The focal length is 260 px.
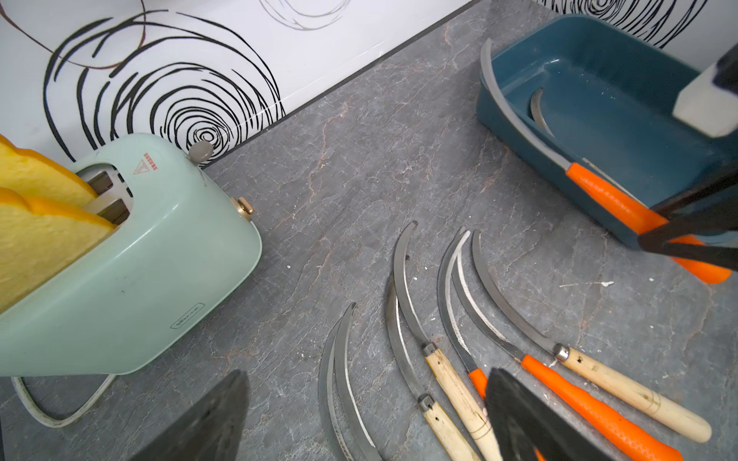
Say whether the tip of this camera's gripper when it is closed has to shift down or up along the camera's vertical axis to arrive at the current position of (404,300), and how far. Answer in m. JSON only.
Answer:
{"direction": "down", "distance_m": 0.031}

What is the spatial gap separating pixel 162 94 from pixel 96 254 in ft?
0.93

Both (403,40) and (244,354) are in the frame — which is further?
(403,40)

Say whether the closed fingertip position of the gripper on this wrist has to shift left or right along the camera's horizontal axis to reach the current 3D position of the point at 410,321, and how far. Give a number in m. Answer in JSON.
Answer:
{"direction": "right", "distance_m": 0.054}

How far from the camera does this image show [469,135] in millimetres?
436

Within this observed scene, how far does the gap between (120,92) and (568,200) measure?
643 mm

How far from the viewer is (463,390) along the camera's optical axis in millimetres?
276

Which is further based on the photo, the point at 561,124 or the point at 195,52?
the point at 561,124

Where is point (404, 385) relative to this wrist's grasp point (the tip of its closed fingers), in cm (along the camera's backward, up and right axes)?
(-20.4, -11.6, 4.3)

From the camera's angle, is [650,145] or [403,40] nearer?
[650,145]

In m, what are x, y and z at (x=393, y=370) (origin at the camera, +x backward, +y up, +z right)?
(-0.306, -0.154, 0.032)

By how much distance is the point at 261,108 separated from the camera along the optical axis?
0.48m

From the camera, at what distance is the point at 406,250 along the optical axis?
359 mm

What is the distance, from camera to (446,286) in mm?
336

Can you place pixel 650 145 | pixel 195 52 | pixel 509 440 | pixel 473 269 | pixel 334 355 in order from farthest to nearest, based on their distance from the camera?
pixel 650 145 → pixel 195 52 → pixel 473 269 → pixel 334 355 → pixel 509 440

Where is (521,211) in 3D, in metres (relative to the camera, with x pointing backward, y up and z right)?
(-0.375, 0.028, 0.225)

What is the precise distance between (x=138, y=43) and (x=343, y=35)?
317 millimetres

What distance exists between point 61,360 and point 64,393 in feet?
0.51

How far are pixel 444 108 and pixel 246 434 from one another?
1.744 ft

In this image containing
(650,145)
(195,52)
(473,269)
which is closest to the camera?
(473,269)

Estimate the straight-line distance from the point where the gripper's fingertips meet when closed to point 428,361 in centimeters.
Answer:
22.8

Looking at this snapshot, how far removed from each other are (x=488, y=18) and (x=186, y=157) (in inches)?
25.48

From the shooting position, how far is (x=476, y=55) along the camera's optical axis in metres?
0.51

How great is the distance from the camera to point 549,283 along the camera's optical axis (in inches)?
13.13

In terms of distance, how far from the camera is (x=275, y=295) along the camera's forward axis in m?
0.35

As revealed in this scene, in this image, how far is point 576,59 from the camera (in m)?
0.46

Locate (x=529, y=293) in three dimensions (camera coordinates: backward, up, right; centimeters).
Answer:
(-33.1, -7.3, 20.8)
